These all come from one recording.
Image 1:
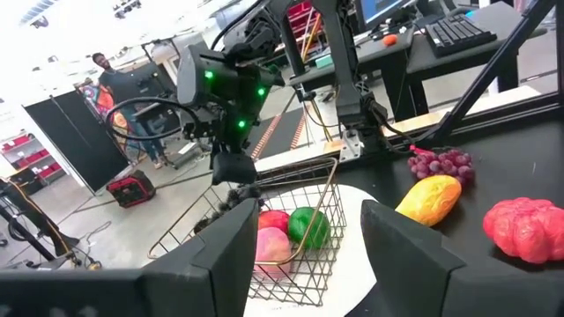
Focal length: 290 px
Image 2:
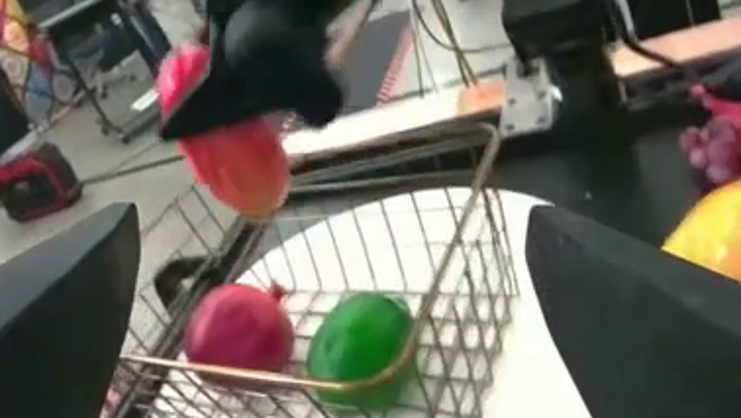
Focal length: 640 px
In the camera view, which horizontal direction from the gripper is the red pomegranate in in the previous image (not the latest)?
right

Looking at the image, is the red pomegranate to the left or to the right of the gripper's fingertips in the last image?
left

